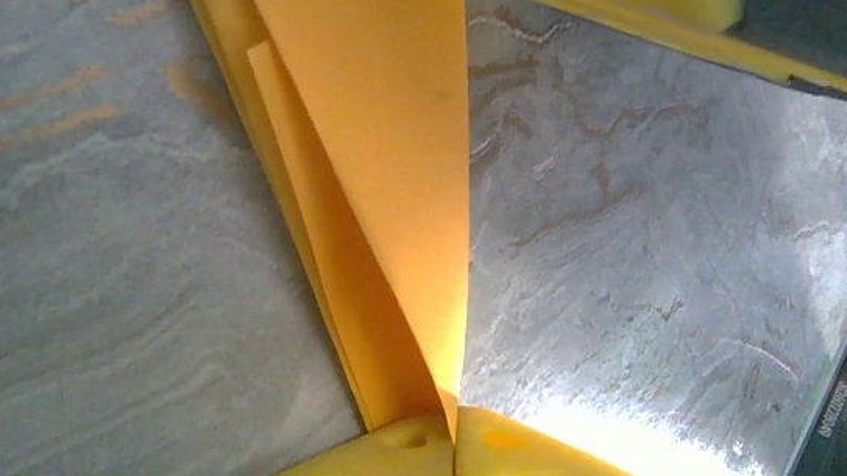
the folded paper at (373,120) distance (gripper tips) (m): 0.051
